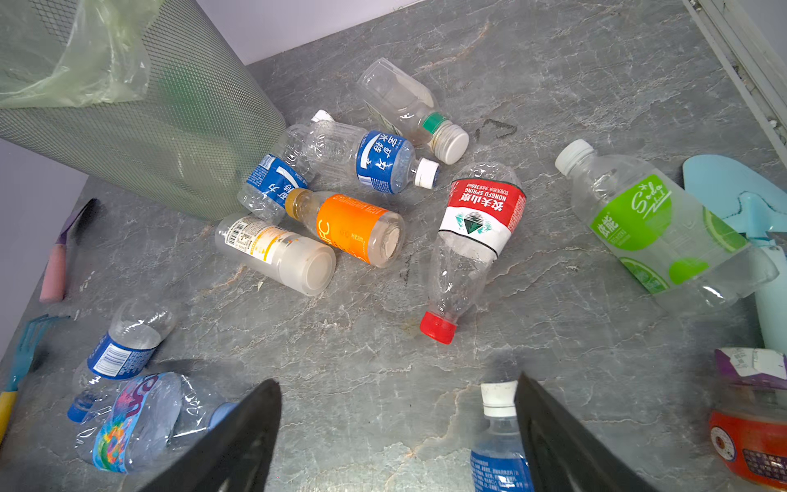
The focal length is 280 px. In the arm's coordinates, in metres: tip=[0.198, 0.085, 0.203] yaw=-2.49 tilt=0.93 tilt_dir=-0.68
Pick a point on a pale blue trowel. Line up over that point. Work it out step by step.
Pale blue trowel: at (722, 173)
Going straight down, the gripper lands at: (458, 378)
Error right in the image ≈ 0.252 m
Error up in the image ≈ 0.154 m
Image right, in the arm's axes = (cos(yaw), sin(yaw)) = (cos(-2.49), sin(-2.49)) = (-0.795, -0.606)
Image up, in the arm's axes = (-sin(yaw), cos(yaw)) = (0.606, -0.795)
Move = error right × image right + error up × image up = 0.252 × (-0.795, -0.606) + 0.154 × (0.606, -0.795) = (-0.107, -0.275) m
New position = tip + move = (0.198, 0.085) + (-0.107, -0.275) = (0.091, -0.190) m
Length of the move = √((-0.107)² + (-0.275)²) = 0.295 m
Already lined up (within 0.02 m)? 0.295 ≥ 0.02, so no
